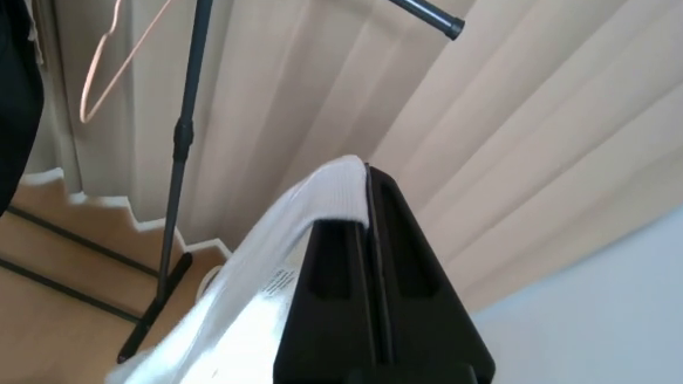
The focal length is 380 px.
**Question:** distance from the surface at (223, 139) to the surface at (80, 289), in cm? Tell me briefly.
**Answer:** The straight-line distance between the surface at (223, 139) and the surface at (80, 289) is 66.6 cm.

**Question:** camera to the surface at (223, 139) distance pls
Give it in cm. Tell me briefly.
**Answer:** The estimated depth of the surface at (223, 139) from the camera is 100.0 cm.

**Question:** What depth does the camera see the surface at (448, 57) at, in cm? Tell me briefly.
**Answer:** The depth of the surface at (448, 57) is 70.4 cm.

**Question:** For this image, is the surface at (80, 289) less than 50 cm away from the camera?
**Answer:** no

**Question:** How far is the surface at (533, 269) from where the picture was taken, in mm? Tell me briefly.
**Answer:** From the lens, the surface at (533, 269) is about 1024 mm away.

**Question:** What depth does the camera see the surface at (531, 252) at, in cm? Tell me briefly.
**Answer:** Relative to the camera, the surface at (531, 252) sits at a depth of 98.6 cm.

